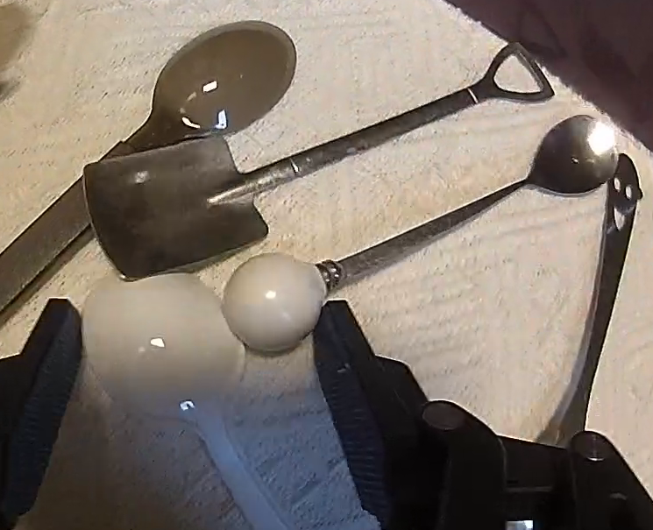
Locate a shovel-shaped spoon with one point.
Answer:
(175, 197)

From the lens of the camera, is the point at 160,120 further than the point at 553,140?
No

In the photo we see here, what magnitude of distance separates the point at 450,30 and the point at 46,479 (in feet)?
0.589

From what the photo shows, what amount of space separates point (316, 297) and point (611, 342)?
0.094 metres

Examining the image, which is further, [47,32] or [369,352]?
[47,32]

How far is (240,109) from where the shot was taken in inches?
5.67

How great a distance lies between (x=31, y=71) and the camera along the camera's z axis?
0.442 feet

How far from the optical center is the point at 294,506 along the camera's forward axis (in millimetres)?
118

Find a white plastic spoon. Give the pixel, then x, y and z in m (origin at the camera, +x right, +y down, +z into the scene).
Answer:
[162,342], at (-0.036, 0.018, 0.117)

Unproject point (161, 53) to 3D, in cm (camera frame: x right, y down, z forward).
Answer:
(-4.8, -6.3, 14.6)

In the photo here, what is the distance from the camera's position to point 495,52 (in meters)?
0.171

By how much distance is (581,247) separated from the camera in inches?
6.07

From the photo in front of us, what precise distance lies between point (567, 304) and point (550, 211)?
0.028 metres

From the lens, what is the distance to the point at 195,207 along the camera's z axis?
0.130 meters

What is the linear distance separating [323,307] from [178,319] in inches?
1.29

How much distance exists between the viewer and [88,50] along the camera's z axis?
14.1cm

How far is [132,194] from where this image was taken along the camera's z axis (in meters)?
0.124

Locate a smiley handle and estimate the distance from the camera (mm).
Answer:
(609, 241), 155 mm

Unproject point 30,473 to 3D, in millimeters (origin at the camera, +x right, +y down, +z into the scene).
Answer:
(-47, 37, 76)

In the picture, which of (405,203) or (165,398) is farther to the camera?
(405,203)
